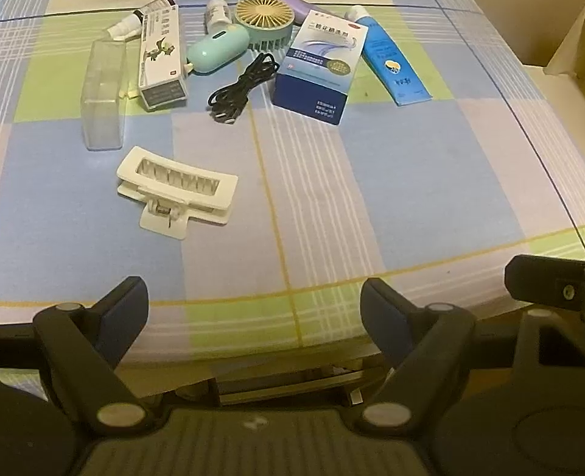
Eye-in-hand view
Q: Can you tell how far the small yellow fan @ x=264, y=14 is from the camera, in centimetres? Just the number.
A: 42.2
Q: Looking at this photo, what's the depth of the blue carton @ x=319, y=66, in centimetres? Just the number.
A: 38.0
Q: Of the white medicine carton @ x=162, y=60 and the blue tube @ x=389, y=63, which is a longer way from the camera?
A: blue tube
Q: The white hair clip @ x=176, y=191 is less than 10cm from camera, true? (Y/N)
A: N.
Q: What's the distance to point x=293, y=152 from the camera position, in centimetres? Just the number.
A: 37.8
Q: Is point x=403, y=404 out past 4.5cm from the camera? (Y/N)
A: Y.
